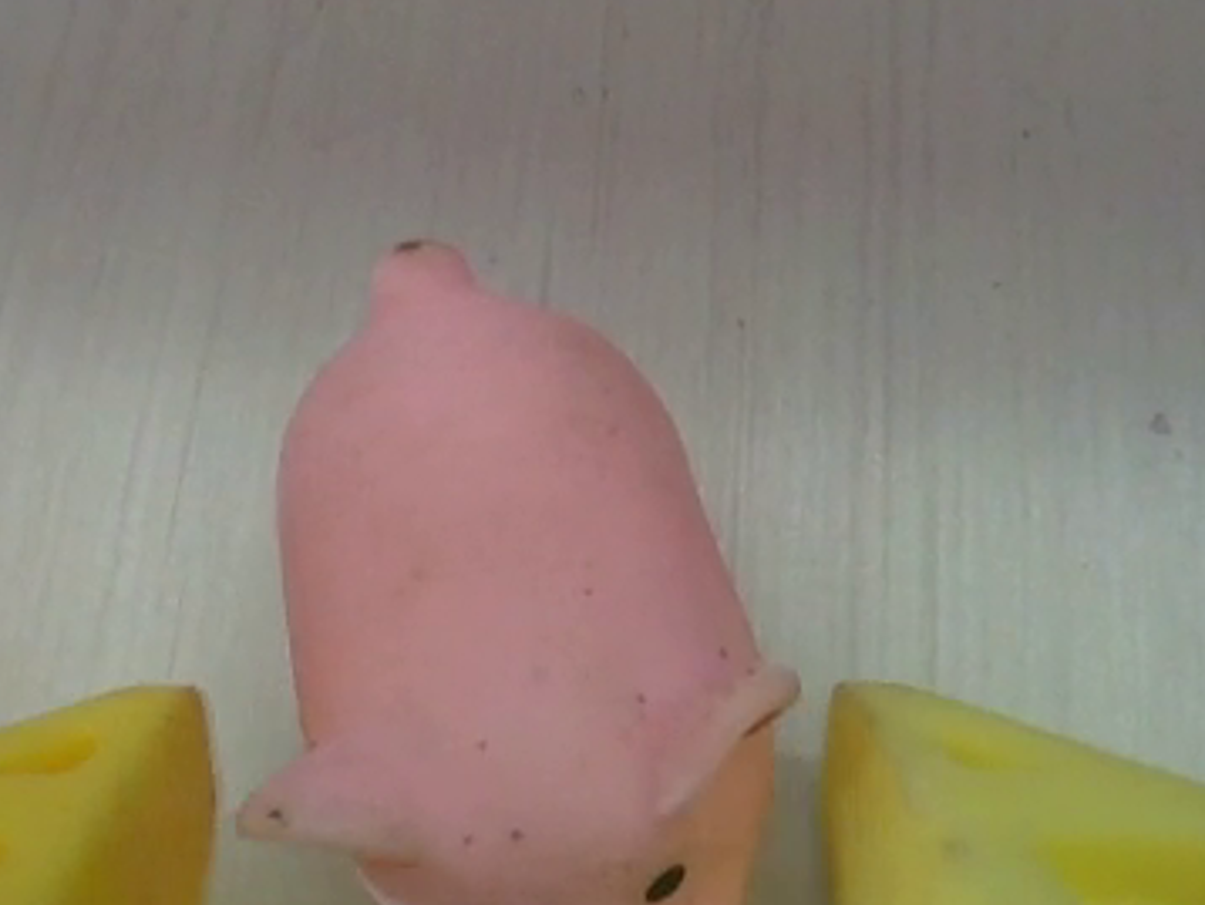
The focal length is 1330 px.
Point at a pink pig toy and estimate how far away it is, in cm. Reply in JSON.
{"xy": [540, 694], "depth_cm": 7.7}
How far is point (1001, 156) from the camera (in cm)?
11.0
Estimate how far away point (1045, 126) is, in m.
0.11
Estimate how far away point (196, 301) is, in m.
0.12
